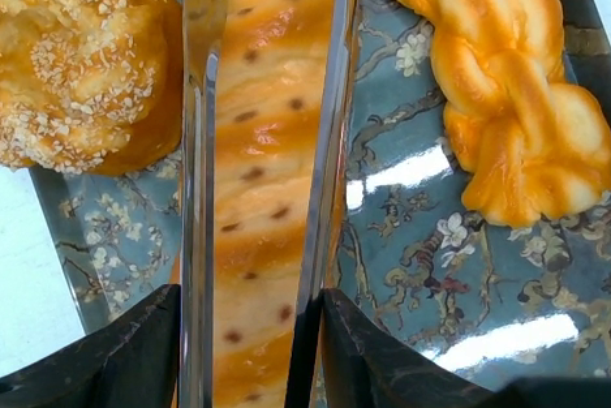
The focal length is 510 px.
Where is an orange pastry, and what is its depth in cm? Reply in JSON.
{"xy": [529, 132], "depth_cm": 23.1}
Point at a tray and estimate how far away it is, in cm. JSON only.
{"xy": [584, 295], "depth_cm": 25.5}
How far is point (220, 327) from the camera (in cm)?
24.1
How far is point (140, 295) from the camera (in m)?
0.311
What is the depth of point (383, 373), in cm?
8.4
